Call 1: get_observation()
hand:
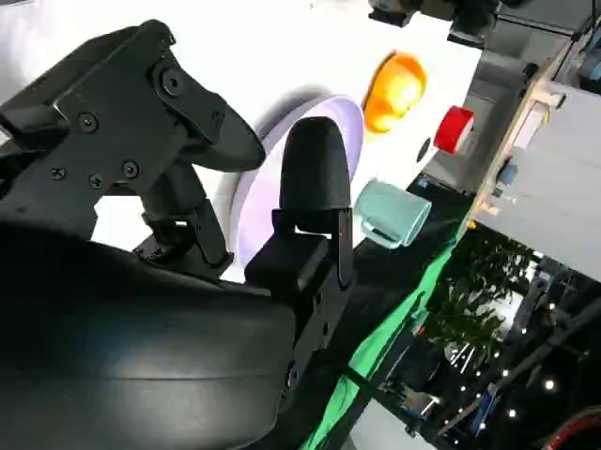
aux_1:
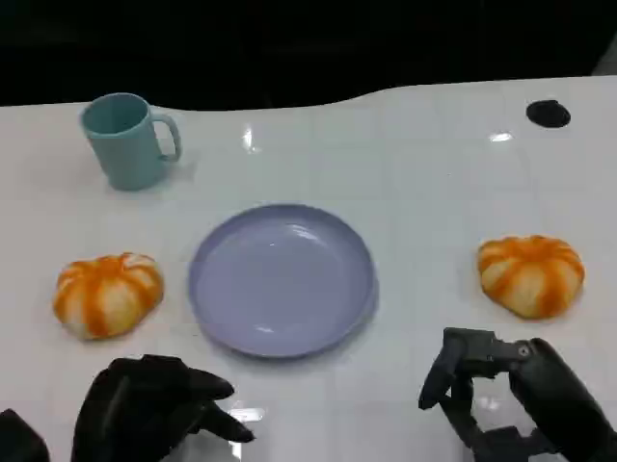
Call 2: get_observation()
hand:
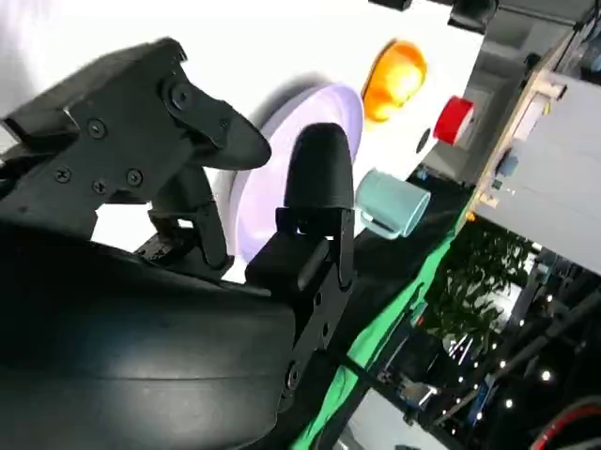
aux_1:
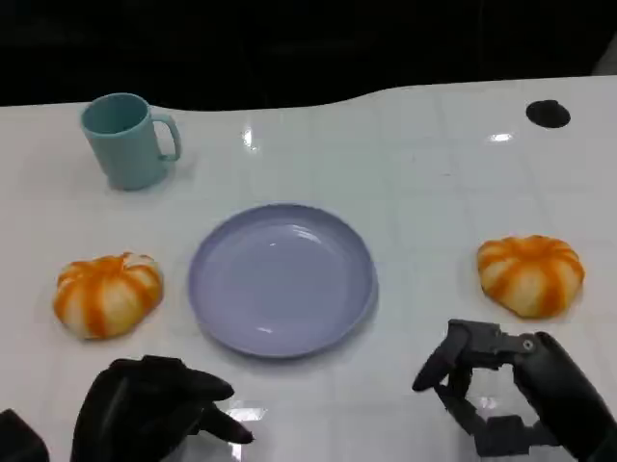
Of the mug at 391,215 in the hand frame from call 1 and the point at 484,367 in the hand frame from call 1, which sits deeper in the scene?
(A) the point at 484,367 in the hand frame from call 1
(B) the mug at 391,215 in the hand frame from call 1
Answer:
(A) the point at 484,367 in the hand frame from call 1
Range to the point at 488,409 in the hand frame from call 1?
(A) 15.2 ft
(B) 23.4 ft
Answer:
(A) 15.2 ft
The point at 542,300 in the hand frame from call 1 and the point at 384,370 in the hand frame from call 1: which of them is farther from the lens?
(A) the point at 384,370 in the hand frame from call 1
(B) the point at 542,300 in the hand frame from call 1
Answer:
(B) the point at 542,300 in the hand frame from call 1
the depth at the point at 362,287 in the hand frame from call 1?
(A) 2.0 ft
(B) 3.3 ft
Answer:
(B) 3.3 ft
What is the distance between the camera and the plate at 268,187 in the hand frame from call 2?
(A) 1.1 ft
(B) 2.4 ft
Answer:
(A) 1.1 ft
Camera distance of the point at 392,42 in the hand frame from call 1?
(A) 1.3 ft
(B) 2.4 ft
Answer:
(A) 1.3 ft
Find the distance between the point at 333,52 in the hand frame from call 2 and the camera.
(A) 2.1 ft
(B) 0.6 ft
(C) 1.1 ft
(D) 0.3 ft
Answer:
(C) 1.1 ft
